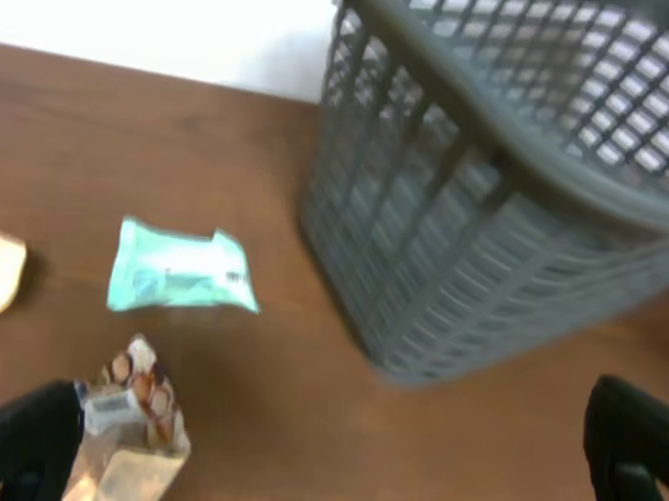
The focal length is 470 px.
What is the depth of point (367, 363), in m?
0.42
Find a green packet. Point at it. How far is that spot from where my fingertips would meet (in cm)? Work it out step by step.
Where the fingertips would meet: at (299, 407), depth ~ 9.5 cm
Green packet: at (176, 269), depth ~ 39.1 cm
Ahead = object depth - fingertip depth = 39.1 - 9.5 = 29.6 cm
Right of the fingertips ~ -10.5 cm
Down from the fingertips ~ -1.0 cm
Total distance = sqrt(ahead**2 + right**2 + down**2) = sqrt(29.6**2 + (-10.5)**2 + (-1.0)**2) = 31.4 cm
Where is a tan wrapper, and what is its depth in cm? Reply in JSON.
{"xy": [134, 449], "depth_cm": 27.4}
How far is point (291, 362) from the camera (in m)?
0.40
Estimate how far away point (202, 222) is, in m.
0.48
